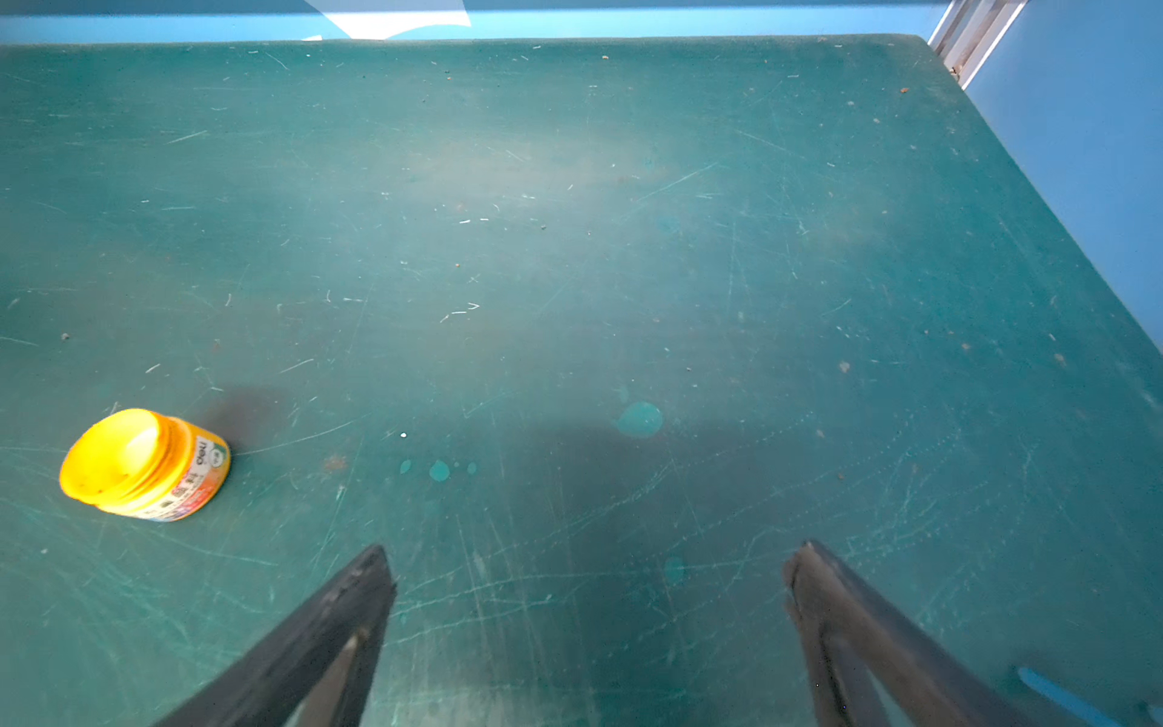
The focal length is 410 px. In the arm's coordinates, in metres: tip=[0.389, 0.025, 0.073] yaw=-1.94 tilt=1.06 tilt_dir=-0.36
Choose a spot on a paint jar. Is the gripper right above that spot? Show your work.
Paint jar: pixel (147, 465)
Spot straight below the gripper: (588, 595)
Offset right in the picture ≈ -0.157 m
Offset up in the picture ≈ 0.034 m
Picture right, in the arm's axes = (cos(yaw), sin(yaw)) = (cos(-1.94), sin(-1.94)) = (-0.361, -0.933)
Picture up, in the arm's axes = (-sin(yaw), cos(yaw)) = (0.933, -0.361)
Move = offset right × picture right + offset up × picture up = -0.157 × (-0.361, -0.933) + 0.034 × (0.933, -0.361) = (0.088, 0.134) m
Goal = tip + move = (0.389, 0.025) + (0.088, 0.134) = (0.477, 0.159) m
Length of the move = √(0.088² + 0.134²) = 0.160 m
Lined up (within 0.02 m)? 0.160 ≥ 0.02, so no
